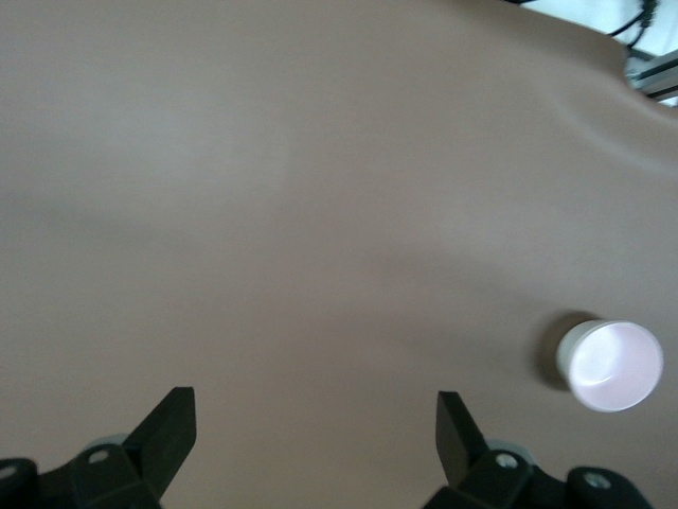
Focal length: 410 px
**Question:** Estimate the camera's range to point (x=107, y=273).
**Answer:** Looks like 532 mm.

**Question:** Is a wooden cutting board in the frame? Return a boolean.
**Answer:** false

**Question:** What's the length of the vector from the pink bowl @ (x=612, y=365) to point (x=574, y=134)?
**Answer:** approx 316 mm

**Question:** What's the camera's distance to point (x=320, y=418)?
**Answer:** That's 565 mm.

